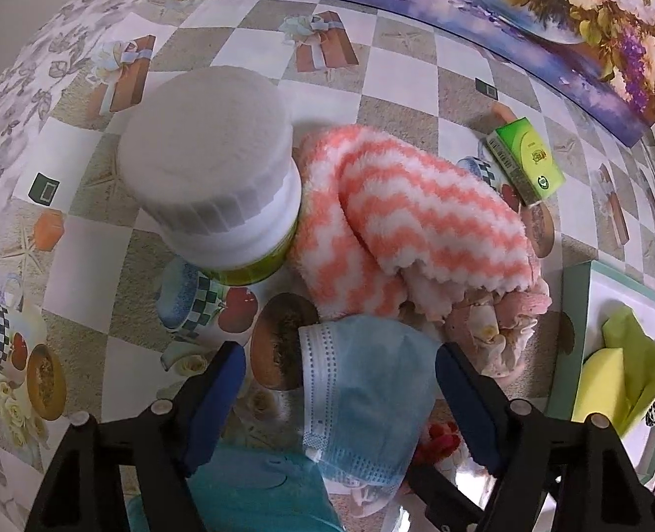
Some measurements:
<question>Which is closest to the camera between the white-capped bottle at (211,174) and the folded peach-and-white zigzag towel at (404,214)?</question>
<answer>the white-capped bottle</answer>
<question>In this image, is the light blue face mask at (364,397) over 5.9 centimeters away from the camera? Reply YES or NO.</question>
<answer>YES</answer>
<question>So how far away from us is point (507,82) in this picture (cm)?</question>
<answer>approx. 22.8 centimeters</answer>
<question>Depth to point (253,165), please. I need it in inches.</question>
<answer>approx. 2.7 inches</answer>
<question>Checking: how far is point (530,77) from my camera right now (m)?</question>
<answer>approx. 0.241 meters</answer>
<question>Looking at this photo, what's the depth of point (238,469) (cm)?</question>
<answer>approx. 10.6 centimeters</answer>
